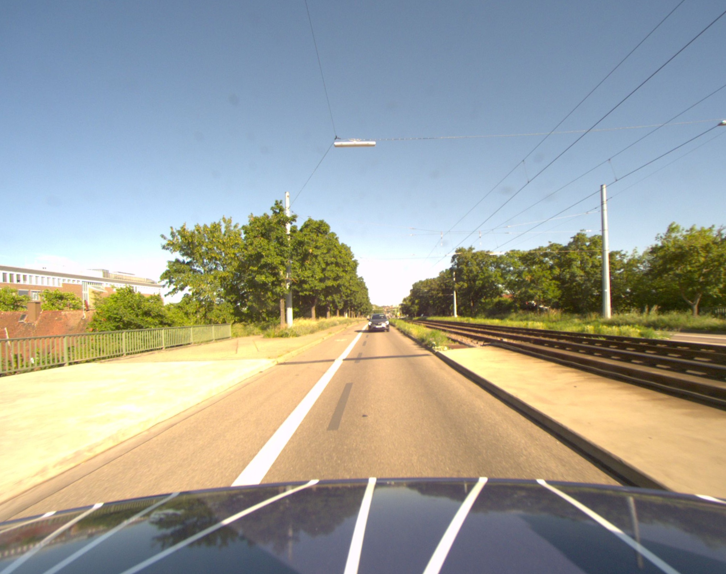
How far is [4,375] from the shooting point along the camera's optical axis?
350 inches

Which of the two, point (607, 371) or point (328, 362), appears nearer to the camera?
point (607, 371)

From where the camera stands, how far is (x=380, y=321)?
1133 inches

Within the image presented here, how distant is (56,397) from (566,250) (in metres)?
43.8

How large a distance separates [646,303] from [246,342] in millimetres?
33467

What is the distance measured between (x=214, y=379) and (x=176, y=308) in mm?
12018

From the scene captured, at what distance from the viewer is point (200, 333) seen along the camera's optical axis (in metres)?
17.9

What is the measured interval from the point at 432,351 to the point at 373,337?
1034 centimetres

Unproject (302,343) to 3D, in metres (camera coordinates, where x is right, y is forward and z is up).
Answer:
(-3.33, 17.96, -3.16)

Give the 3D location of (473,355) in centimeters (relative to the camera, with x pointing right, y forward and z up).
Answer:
(374, 1072, -231)

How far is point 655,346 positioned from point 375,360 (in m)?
9.13

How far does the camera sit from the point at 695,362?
7361mm

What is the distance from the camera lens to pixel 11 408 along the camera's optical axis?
6.08m

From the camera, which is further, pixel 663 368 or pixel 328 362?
pixel 328 362

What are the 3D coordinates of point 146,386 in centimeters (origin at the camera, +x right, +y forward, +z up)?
(-505, 764, -234)

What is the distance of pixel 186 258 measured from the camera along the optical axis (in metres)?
29.0

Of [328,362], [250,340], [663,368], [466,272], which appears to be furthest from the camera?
[466,272]

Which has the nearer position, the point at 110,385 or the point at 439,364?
the point at 110,385

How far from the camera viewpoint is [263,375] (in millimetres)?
9478

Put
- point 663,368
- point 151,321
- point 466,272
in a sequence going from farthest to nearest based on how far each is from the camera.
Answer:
1. point 466,272
2. point 151,321
3. point 663,368

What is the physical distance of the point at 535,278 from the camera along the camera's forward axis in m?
35.4

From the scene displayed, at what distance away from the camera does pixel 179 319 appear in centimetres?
1746

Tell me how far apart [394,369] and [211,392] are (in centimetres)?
500
